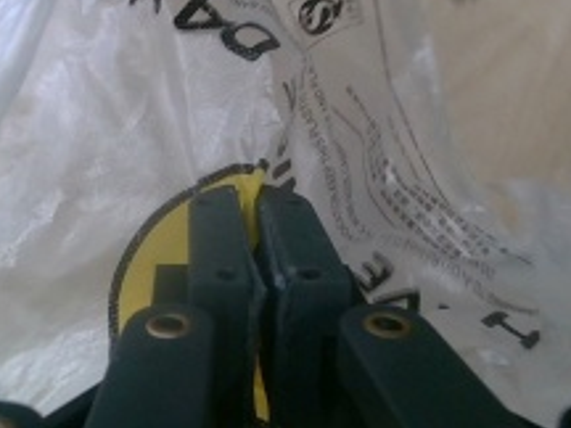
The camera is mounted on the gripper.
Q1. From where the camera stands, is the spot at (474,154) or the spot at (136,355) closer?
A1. the spot at (136,355)

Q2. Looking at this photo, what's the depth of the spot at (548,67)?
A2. 12.3in

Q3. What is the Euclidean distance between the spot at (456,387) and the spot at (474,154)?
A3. 9.7in

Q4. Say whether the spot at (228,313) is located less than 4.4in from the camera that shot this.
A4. yes

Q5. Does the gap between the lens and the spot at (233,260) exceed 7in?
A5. no

